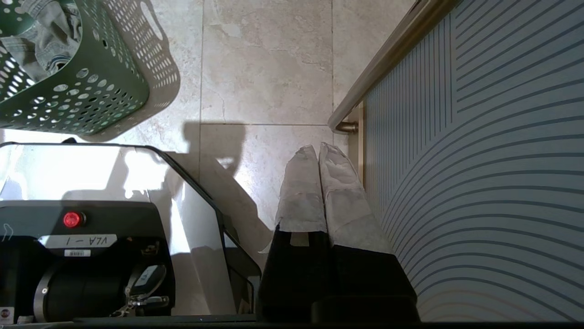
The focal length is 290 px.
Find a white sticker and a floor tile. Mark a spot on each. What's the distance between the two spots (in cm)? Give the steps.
White sticker: at (71, 252), depth ≈ 46.3 cm
Floor tile: at (266, 37), depth ≈ 74.0 cm
Offset across the image ≈ 54.5 cm
Depth offset = 74.0 − 46.3 = 27.7 cm
Total distance = √(offset across the image² + depth offset²) = √(54.5² + 27.7²) = 61.1 cm
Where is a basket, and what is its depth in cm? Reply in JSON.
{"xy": [84, 98], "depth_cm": 51.8}
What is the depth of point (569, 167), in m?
0.182
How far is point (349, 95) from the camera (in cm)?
45.0
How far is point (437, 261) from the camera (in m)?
0.331
